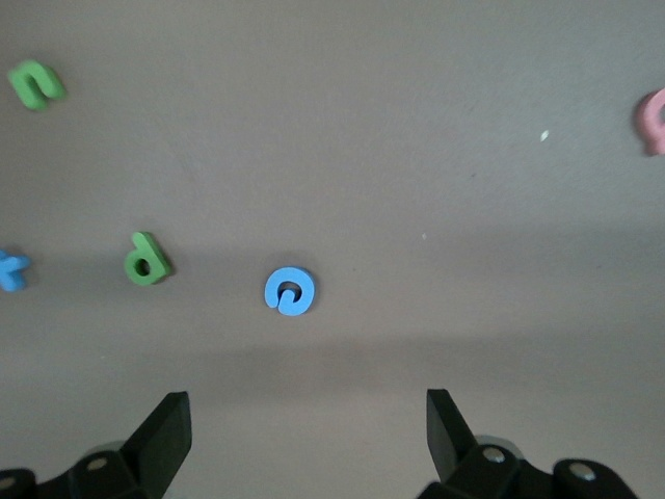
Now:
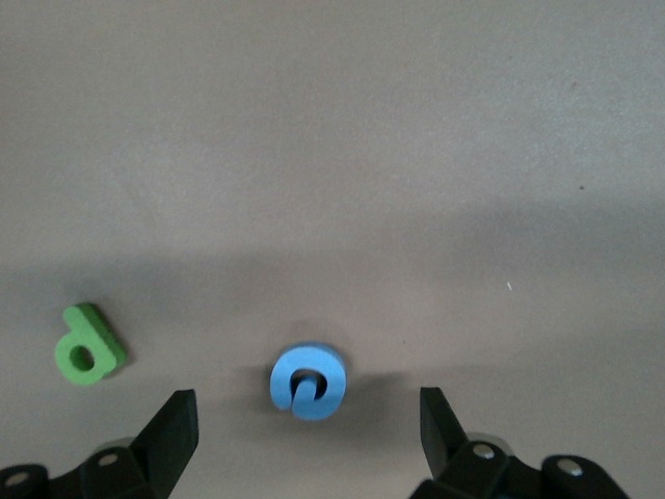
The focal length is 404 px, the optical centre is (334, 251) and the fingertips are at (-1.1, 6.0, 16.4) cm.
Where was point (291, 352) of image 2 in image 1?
[280, 270]
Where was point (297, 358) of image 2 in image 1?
[284, 274]
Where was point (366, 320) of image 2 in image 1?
[330, 253]
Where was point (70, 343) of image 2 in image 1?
[134, 256]
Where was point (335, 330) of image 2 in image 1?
[309, 258]
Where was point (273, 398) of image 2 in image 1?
[266, 299]
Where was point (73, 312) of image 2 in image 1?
[138, 236]
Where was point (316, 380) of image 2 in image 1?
[295, 290]
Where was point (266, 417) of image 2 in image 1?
[261, 314]
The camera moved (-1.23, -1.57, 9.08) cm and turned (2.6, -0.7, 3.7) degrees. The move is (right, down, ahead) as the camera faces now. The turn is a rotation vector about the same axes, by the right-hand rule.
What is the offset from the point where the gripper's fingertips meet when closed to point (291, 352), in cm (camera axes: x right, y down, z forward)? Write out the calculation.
Same point in image 1: (280, 270)
Lens distortion: small
Corrected for the turn = (280, 270) rotated by (-2.6, 0.7, -3.7) degrees = (287, 292)
Shift in y = 292 - 352 = -60 px
Pixels from centre = 292 - 251 = 41 px
Depth = (focal length · move down - pixels from centre · move ahead) / shift = (404 · (-1.57) - 41 · 9.08) / (-60) = (-634.28 - 372.28) / (-60) = -1006.56 / (-60) = 16.8 cm
Right of the camera = (x - centre x) · depth / focal length = (291 - 334) · 16.8 / 404 = -1.8 cm
Down from the camera = (y - centre y) · depth / focal length = (352 - 251) · 16.8 / 404 = 4.2 cm
From the fingertips = (right, down, depth) - fingertips = (-1.8, 4.2, 16.8) - (-1.1, 6.0, 16.4) = (-0.7, -1.8, 0.4) cm
Is that point where the fingertips would close? maybe
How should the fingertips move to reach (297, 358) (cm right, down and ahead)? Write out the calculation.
Same point in image 1: (284, 274)
Lens distortion: small
Corrected for the turn = (284, 274) rotated by (-2.6, 0.7, -3.7) degrees = (291, 295)
Shift in y = 295 - 358 = -63 px
Pixels from centre = 295 - 251 = 44 px
Depth = (focal length · move down - pixels from centre · move ahead) / shift = (404 · (-1.57) - 44 · 9.08) / (-63) = (-634.28 - 399.52) / (-63) = -1033.8 / (-63) = 16.4 cm
Right of the camera = (x - centre x) · depth / focal length = (297 - 334) · 16.4 / 404 = -1.5 cm
Down from the camera = (y - centre y) · depth / focal length = (358 - 251) · 16.4 / 404 = 4.3 cm
From the fingertips = (right, down, depth) - fingertips = (-1.5, 4.3, 16.4) - (-1.1, 6.0, 16.4) = (-0.4, -1.7, 0.0) cm
Is that point where the fingertips would close? maybe
